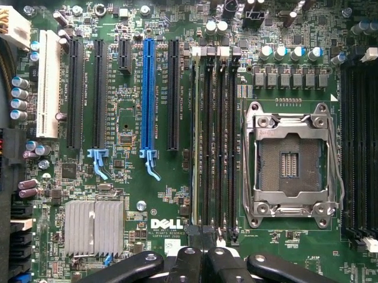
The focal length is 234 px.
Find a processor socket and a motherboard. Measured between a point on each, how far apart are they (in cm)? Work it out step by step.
Processor socket: at (292, 162), depth ≈ 19.1 cm
Motherboard: at (166, 200), depth ≈ 19.3 cm
Gap across the image ≈ 10.8 cm
Depth gap = 19.3 − 19.1 = 0.2 cm
Distance = √(gap across the image² + depth gap²) = √(10.8² + 0.2²) = 10.8 cm
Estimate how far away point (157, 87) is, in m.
0.20
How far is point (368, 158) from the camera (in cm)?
19.0
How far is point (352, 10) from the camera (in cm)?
19.7
